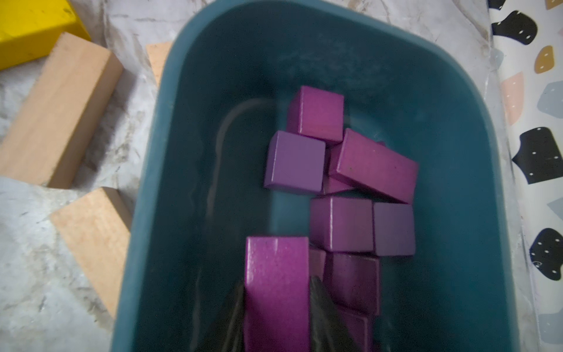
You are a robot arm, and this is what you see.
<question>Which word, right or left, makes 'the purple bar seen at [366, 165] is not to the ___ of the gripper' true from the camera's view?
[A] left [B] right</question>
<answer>A</answer>
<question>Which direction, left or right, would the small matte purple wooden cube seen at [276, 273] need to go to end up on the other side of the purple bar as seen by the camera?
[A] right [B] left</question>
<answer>A</answer>
